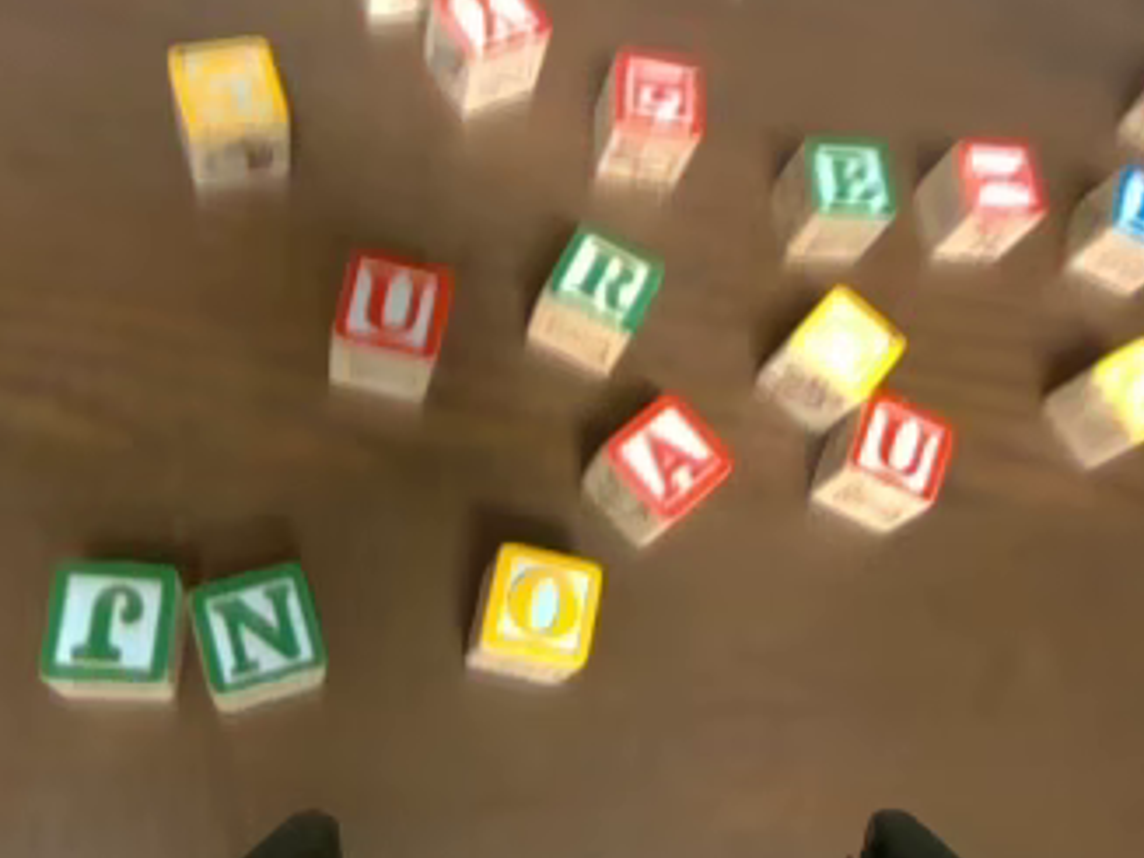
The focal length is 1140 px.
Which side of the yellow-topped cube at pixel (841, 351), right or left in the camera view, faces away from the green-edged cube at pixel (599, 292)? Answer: Right.
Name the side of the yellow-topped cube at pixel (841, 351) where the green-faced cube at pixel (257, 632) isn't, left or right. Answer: Right.
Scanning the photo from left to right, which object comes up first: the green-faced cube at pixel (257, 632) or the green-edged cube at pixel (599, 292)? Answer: The green-faced cube.
